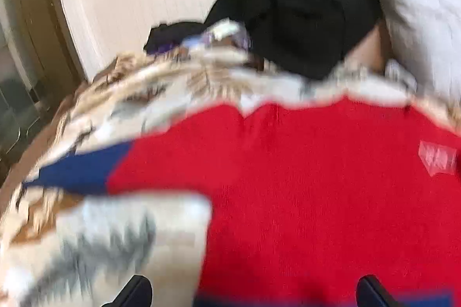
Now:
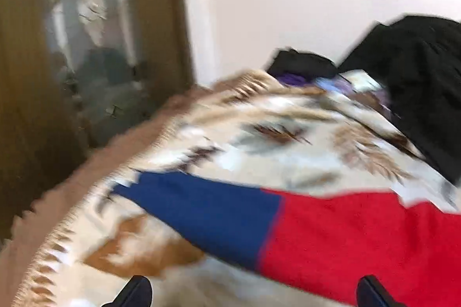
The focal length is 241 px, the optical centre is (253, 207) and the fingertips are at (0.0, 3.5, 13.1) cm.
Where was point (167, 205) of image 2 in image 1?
[59, 179]
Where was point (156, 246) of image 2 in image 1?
[50, 210]
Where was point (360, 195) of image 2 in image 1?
[196, 116]
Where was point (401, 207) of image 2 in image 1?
[239, 113]
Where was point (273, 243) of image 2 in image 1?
[125, 172]
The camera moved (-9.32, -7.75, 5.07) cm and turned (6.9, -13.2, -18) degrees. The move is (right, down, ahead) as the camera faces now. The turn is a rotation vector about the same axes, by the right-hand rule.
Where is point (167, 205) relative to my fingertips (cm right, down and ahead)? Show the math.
Match in image 1: (59, 179)
Lens distortion: too large to triangulate
Estimated depth ~ 26.5 cm
Right of the camera ~ -9.8 cm
Down from the camera ~ -0.2 cm
From the fingertips = (right, down, depth) - fingertips = (-9.8, -0.2, 26.5) - (0.0, 3.5, 13.1) = (-9.8, -3.7, 13.4) cm
Between the fingers? no
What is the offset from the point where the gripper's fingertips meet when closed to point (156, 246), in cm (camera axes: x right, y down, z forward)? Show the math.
Match in image 1: (50, 210)
Lens distortion: too large to triangulate
Estimated depth ~ 22.8 cm
Right of the camera ~ -9.8 cm
Down from the camera ~ 4.0 cm
From the fingertips = (right, down, depth) - fingertips = (-9.8, 4.0, 22.8) - (0.0, 3.5, 13.1) = (-9.8, 0.5, 9.7) cm
Between the fingers? no
